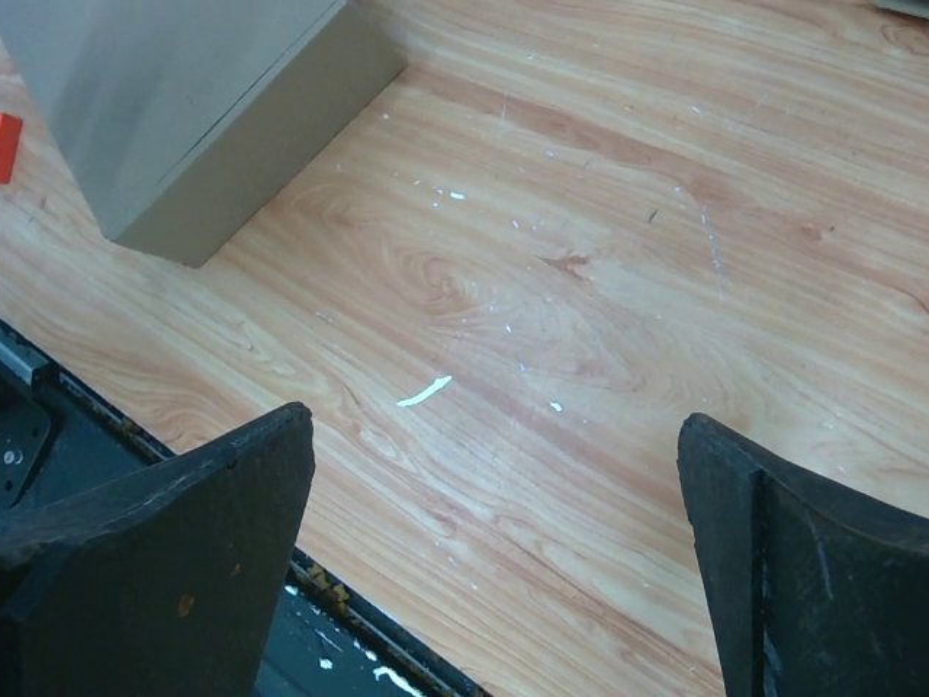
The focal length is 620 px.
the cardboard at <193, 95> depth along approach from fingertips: 224 millimeters.
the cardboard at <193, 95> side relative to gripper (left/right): Left.
